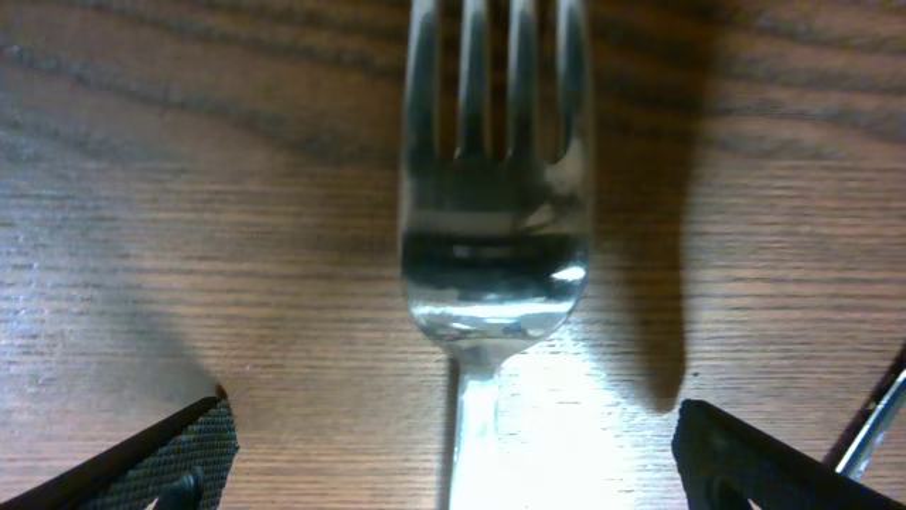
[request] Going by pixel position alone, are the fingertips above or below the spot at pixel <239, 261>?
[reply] below
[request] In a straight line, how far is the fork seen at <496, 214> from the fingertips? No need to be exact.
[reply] approx 2 inches
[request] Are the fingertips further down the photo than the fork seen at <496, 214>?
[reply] yes
